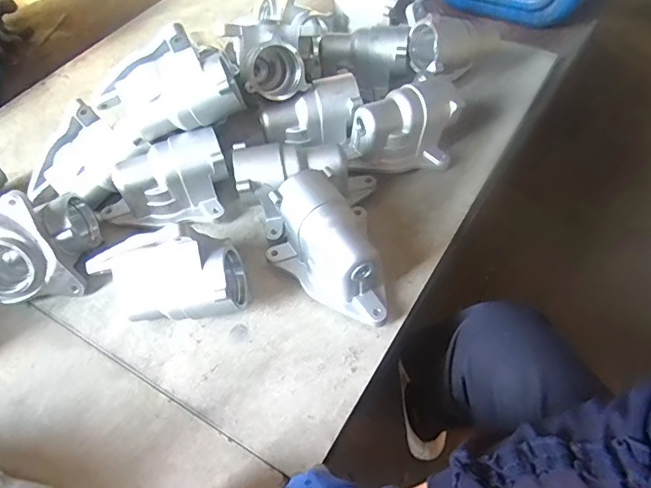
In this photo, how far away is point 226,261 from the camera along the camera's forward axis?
1.891ft

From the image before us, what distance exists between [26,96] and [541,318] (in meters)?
0.898

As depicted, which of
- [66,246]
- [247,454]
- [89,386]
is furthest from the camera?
[66,246]

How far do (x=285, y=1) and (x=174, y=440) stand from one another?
0.689m

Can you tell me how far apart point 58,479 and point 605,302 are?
3.408ft

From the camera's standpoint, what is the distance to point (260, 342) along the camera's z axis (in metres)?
0.555

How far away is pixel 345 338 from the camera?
1.803 feet

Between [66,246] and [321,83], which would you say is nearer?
[66,246]

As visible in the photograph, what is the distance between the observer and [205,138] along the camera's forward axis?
625 millimetres

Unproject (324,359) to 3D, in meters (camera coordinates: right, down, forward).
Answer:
(-0.001, 0.125, 0.536)

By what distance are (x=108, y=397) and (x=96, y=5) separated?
91.5 cm

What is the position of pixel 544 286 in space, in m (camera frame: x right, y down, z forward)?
(0.481, 0.094, 1.089)

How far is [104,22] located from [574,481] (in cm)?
116.6

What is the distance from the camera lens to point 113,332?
573mm

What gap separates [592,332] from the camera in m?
1.077

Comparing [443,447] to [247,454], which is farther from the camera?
[443,447]

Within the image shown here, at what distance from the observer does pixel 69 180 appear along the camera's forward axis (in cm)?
66.5

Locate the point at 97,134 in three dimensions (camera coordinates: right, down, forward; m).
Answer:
(-0.304, -0.146, 0.661)

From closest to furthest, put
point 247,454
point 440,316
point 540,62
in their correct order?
point 247,454 < point 540,62 < point 440,316

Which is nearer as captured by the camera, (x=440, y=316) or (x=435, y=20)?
(x=435, y=20)

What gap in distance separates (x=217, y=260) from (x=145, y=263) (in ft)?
0.270

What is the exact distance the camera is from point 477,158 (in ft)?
2.349

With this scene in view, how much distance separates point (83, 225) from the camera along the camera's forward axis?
2.120 ft
